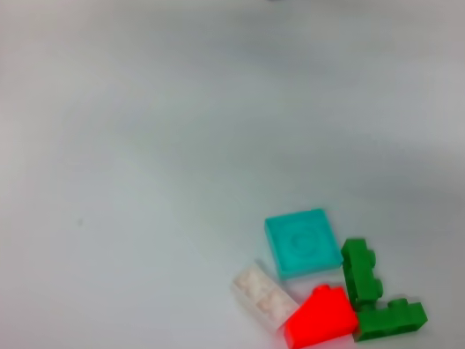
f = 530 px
would the blue block at 303,244 be more than 2 centimetres across
Answer yes or no.
Yes
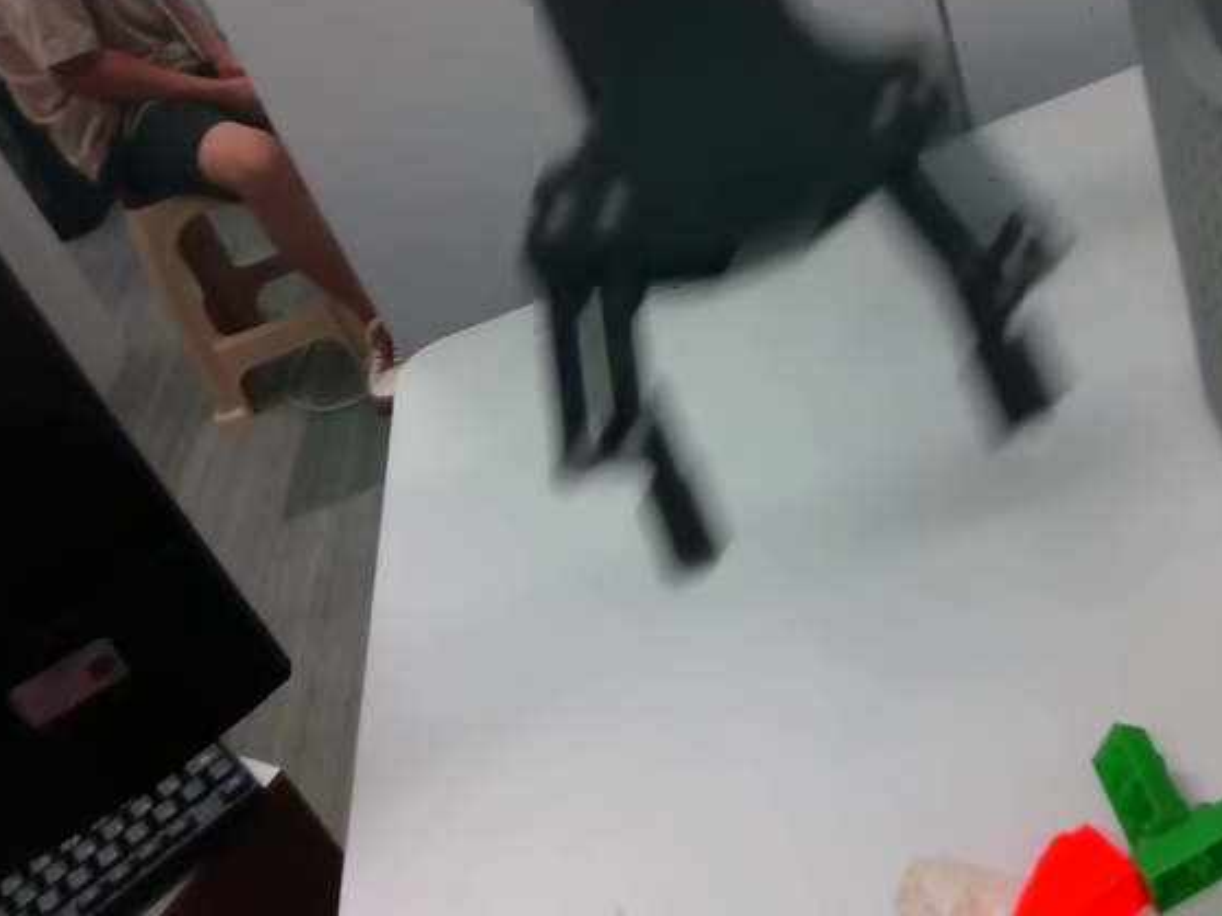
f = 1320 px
would the green block at 1133,772 be more than 3 centimetres across
Answer yes or no.
No
